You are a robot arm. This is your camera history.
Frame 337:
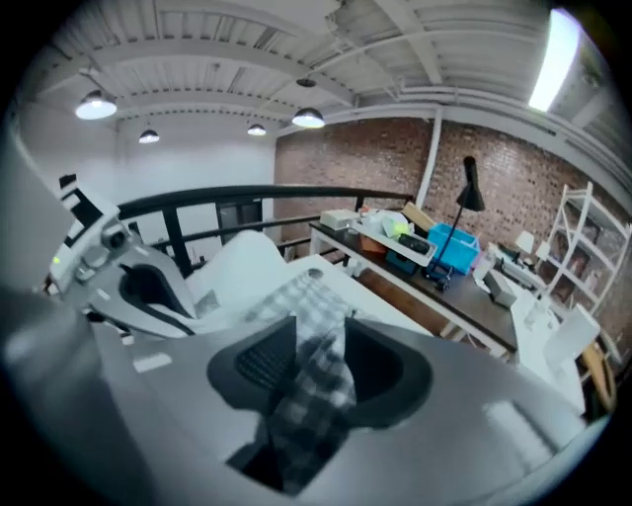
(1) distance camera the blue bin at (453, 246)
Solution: around 0.62 meters
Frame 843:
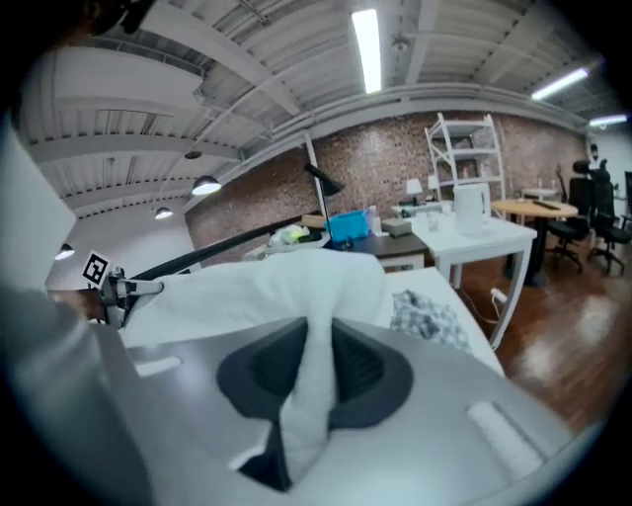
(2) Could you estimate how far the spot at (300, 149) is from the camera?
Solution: around 2.77 meters
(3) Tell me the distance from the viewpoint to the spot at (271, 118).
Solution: around 2.28 meters
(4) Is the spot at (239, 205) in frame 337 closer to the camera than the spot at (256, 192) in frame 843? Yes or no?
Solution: no
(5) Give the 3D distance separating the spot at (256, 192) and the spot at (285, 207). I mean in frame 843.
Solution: around 0.91 meters
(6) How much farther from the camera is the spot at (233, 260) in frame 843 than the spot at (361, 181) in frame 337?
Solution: 1.42 meters
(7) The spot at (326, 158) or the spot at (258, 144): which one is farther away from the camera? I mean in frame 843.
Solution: the spot at (258, 144)
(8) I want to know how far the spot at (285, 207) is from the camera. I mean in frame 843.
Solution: around 3.27 meters
